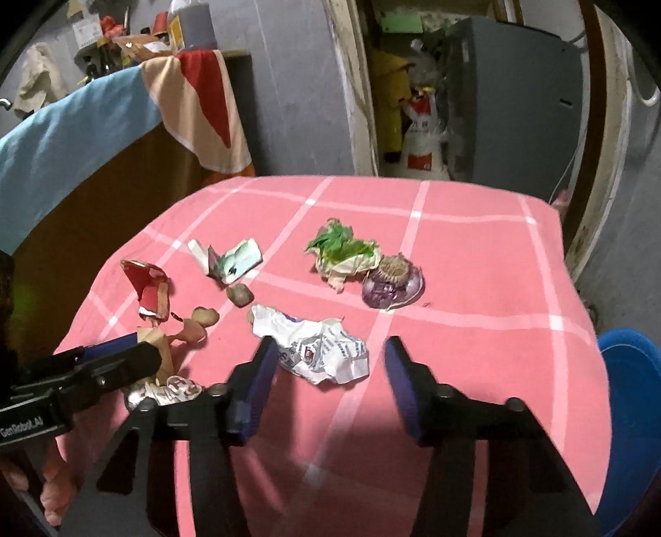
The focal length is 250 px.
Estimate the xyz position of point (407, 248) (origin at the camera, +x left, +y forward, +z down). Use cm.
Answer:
(-6.0, 18.5, -2.0)

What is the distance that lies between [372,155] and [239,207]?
17.18 inches

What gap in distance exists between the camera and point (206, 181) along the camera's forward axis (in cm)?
40.7

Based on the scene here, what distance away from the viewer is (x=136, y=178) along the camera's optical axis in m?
0.27

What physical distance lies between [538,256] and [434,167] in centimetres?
141.1

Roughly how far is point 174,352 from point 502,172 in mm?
1084

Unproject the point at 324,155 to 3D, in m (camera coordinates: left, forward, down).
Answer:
(0.010, 0.592, -0.302)

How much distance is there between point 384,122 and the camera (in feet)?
4.10

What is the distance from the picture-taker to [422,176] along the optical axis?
128.6 centimetres

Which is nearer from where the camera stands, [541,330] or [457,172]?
[541,330]

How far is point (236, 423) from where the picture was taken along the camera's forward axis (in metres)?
0.06

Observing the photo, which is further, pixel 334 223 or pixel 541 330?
pixel 334 223

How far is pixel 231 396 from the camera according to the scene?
7.5 centimetres

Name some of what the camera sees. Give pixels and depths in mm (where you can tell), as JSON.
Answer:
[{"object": "purple wrapper", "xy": [393, 283], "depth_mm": 148}, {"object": "crumpled white wrapper", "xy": [318, 351], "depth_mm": 116}, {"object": "blue tub", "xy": [632, 413]}, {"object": "table", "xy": [474, 256], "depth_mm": 159}]

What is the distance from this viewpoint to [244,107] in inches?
20.63

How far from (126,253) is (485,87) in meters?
1.02

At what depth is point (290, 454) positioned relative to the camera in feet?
0.31

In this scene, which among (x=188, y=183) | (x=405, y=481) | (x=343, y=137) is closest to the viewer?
(x=405, y=481)
